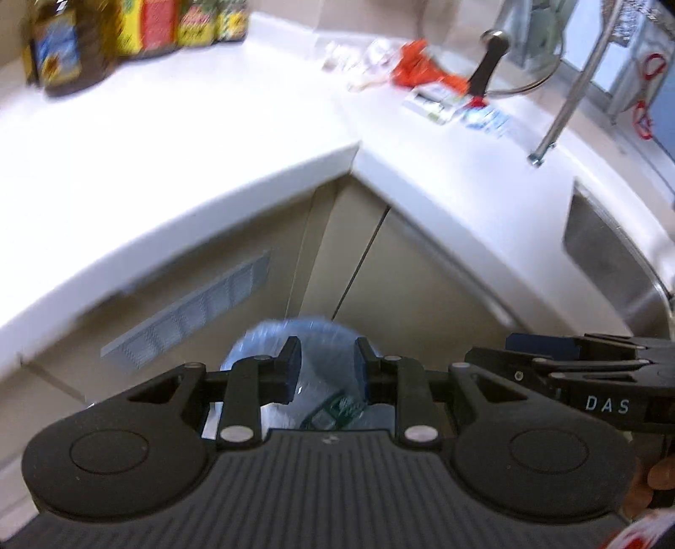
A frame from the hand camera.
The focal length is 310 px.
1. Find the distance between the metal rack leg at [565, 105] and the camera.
33.6 cm.
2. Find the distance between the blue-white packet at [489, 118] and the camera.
41.4 cm.
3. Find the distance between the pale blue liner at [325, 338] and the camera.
44.3 cm.
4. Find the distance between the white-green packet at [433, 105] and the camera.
39.0 cm.
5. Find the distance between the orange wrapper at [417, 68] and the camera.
41.3 cm.
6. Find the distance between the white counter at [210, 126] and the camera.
26.5 cm.
